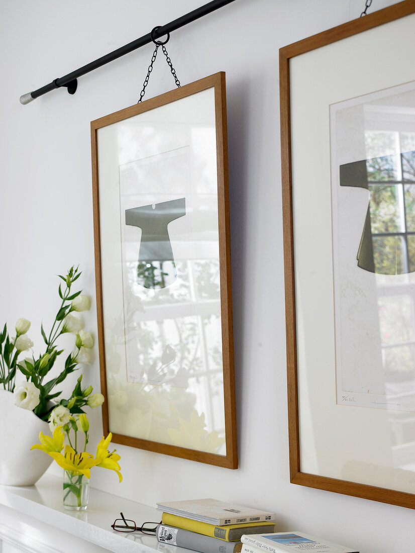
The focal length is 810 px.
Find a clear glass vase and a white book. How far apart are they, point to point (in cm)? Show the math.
Clear glass vase: pixel (76, 491), depth: about 174.5 cm
White book: pixel (215, 512), depth: about 148.6 cm
Gap across the image: about 30.0 cm
Depth gap = 174.5 - 148.6 = 25.9 cm
Straight-line distance = sqrt(gap across the image^2 + depth gap^2) = sqrt(30.0^2 + 25.9^2) = 39.6 cm
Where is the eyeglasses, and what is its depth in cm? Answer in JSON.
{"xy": [133, 526], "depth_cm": 164.0}
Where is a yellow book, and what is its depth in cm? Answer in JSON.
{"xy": [217, 530], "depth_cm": 143.8}
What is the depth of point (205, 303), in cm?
163.2
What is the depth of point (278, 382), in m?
1.541
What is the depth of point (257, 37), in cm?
159.4
